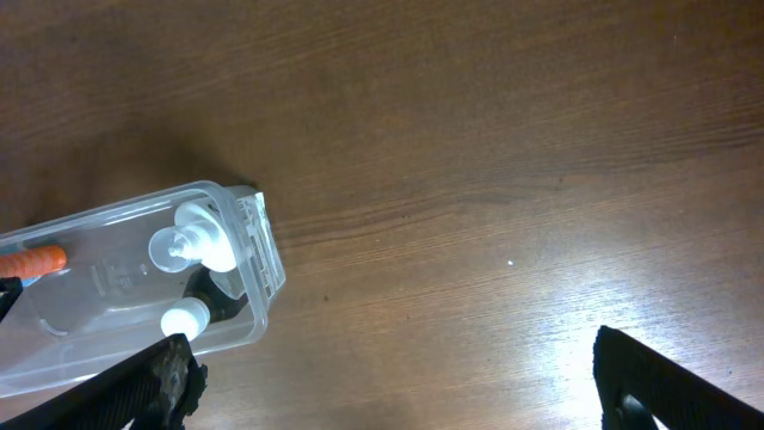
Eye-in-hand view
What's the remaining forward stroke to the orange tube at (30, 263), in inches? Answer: 9.6 inches
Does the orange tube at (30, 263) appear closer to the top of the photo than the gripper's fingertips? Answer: yes
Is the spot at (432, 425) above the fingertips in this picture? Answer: no
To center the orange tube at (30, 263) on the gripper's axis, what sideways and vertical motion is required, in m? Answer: left 0.339 meters and down 0.127 meters
